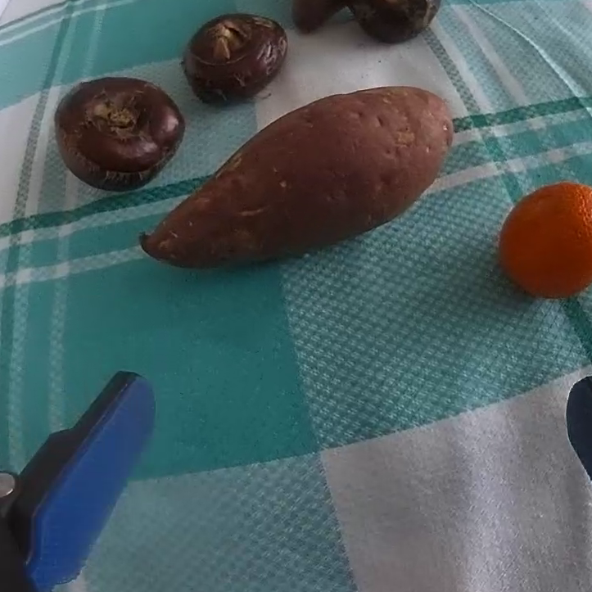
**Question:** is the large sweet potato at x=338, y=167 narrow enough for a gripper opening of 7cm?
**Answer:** Yes.

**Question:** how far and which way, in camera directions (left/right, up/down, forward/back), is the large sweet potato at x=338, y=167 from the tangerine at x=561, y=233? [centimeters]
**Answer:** Left 5.7cm, up 1.7cm, forward 0.6cm.

